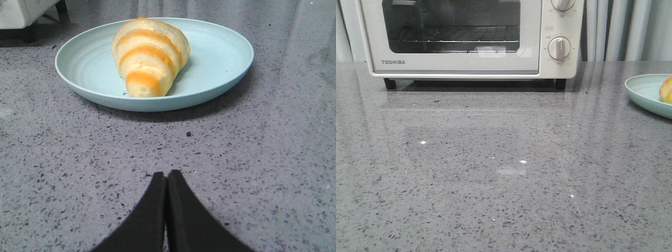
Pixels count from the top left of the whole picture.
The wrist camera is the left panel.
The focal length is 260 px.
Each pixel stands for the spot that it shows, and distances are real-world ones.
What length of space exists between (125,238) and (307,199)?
0.13 m

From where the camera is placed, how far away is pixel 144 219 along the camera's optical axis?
2.99 inches

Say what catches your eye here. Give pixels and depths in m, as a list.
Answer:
- golden-yellow bread (150, 55): 0.232 m
- pale blue plate (220, 58): 0.298 m

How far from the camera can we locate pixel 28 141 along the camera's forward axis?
0.20 metres

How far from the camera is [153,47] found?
9.40 inches

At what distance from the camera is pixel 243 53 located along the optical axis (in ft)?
0.90

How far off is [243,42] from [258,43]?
0.07 meters

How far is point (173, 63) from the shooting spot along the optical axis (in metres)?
0.25

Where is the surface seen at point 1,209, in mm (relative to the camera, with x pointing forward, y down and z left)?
(154, 53, 100)

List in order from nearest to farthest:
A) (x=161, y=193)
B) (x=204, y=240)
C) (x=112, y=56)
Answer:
(x=204, y=240) < (x=161, y=193) < (x=112, y=56)

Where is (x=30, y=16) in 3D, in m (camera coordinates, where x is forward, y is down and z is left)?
(0.332, -0.133, 0.179)

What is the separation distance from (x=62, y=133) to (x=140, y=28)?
12.8 centimetres

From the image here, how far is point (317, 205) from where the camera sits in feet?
0.49

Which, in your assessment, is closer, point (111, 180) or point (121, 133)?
point (111, 180)

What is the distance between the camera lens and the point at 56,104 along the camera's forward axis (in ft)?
0.79

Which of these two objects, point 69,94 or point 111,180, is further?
point 69,94

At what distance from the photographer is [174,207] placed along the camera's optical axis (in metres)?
0.08

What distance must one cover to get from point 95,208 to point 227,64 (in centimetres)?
20.6
